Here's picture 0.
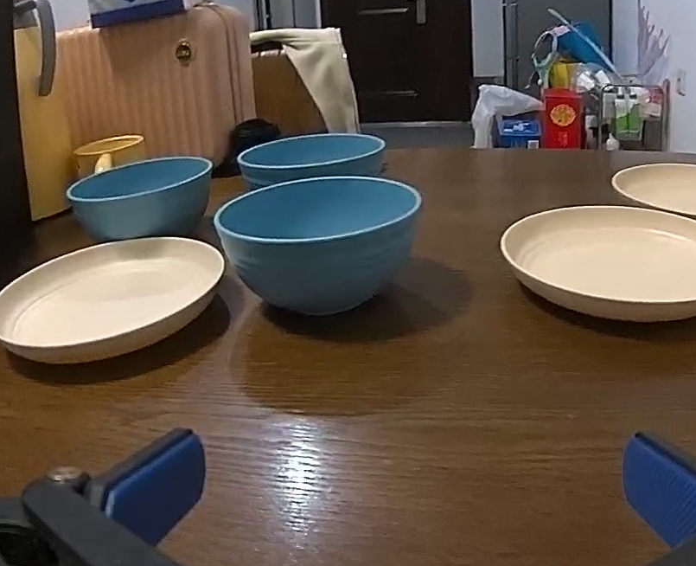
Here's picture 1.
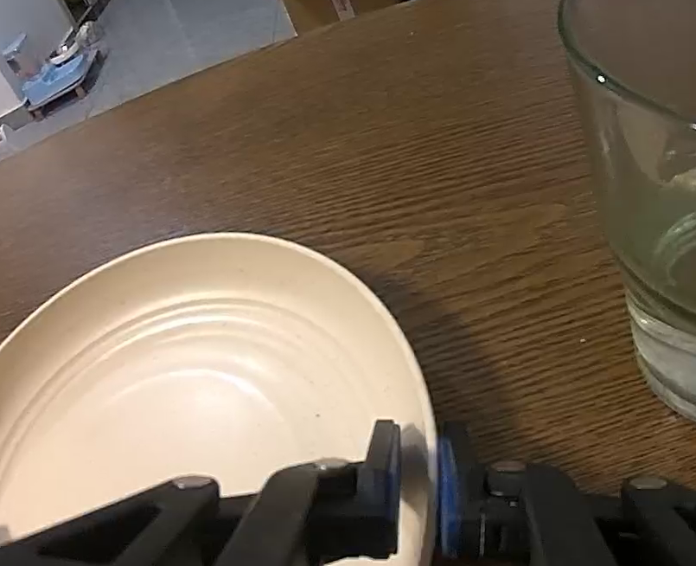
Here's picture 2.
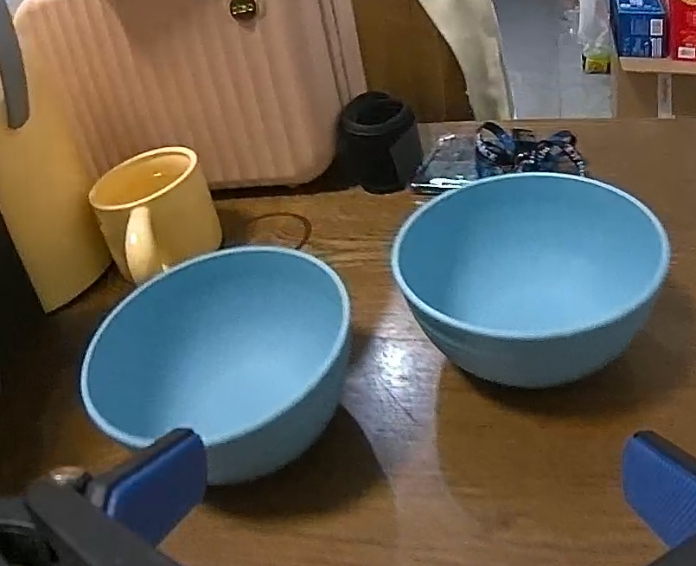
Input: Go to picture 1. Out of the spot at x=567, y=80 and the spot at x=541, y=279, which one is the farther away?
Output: The spot at x=567, y=80.
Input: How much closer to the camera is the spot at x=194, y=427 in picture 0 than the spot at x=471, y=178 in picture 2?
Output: 17.6 cm.
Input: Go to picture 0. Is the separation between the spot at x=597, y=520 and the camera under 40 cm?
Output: Yes.
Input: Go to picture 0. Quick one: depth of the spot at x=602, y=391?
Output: 34.7 cm.
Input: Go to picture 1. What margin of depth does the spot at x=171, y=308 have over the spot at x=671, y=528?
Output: 15.0 cm.
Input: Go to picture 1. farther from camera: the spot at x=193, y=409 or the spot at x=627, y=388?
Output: The spot at x=193, y=409.
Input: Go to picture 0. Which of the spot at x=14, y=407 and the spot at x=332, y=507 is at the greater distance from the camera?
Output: The spot at x=14, y=407.
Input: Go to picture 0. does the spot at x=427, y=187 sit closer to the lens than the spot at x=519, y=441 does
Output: No.
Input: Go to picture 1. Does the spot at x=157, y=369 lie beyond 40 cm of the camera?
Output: No.
